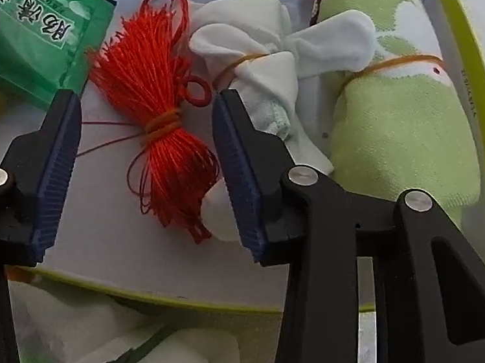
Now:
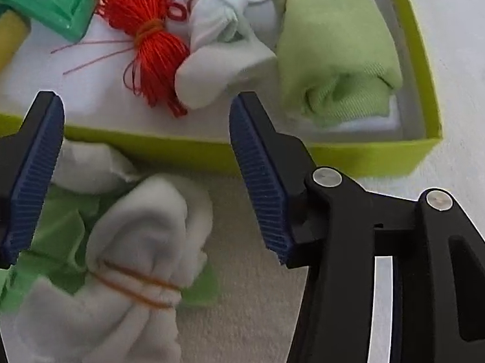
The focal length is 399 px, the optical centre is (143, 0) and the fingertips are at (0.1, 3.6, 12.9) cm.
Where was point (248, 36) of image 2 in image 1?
[297, 137]
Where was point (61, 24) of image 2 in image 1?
[45, 100]
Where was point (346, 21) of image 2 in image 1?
[429, 133]
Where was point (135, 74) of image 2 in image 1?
[143, 179]
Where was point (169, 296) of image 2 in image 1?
out of view
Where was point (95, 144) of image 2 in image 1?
[93, 298]
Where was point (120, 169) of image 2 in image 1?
[125, 332]
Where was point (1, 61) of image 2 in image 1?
out of view
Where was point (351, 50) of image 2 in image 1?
[435, 177]
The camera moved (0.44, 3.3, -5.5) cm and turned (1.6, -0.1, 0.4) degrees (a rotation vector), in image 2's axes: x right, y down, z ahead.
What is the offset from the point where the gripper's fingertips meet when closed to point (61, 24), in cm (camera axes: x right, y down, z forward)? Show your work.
Same point in image 1: (45, 100)
Lens distortion: small
Without the rotation = (45, 100) rotated by (-1.6, 0.1, -0.4) degrees = (46, 113)
Parallax in y = 113 - 24 = 89 px
Pixels from centre = 113 - 0 = 113 px
Depth = (focal length × move down - pixels from centre × move ahead) / parallax = (399 × 3.3 - 113 × (-5.5)) / 89 = (1316.7 - (-621.5)) / 89 = 1938.2 / 89 = 21.8 cm
Right of the camera = (x - centre x) × depth / focal length = (61 - 143) × 21.8 / 399 = -4.5 cm
Down from the camera = (y - centre y) × depth / focal length = (24 - 0) × 21.8 / 399 = 1.3 cm
Offset = (right, down, depth) - fingertips = (-4.5, 1.3, 21.8) - (0.1, 3.6, 12.9) = (-4.6, -2.3, 8.9) cm
Between the fingers? no
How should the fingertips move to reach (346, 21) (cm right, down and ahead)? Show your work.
Same point in image 1: (429, 133)
Lens distortion: too large to triangulate
Depth by eye ≈ 14.6 cm
Right of the camera ≈ 8.2 cm
Down from the camera ≈ 0.8 cm
Offset = (right, down, depth) - fingertips = (8.2, 0.8, 14.6) - (0.1, 3.6, 12.9) = (8.1, -2.8, 1.7) cm
Between the fingers? no
